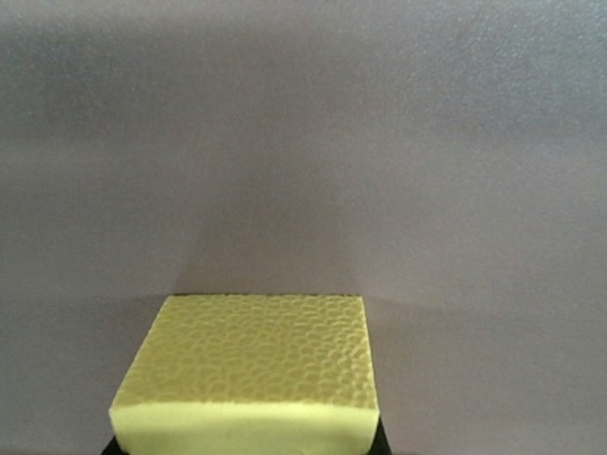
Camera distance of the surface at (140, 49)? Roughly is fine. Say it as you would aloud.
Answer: Sixteen centimetres.
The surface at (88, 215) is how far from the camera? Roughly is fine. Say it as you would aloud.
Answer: Seventeen centimetres.
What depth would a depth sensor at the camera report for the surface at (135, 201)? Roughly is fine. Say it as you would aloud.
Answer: Seventeen centimetres.
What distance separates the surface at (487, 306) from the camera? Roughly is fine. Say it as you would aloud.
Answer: Eighteen centimetres.
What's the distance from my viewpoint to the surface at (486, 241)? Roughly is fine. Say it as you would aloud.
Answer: Seventeen centimetres.
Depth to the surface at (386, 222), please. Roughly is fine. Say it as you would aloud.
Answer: Seventeen centimetres.
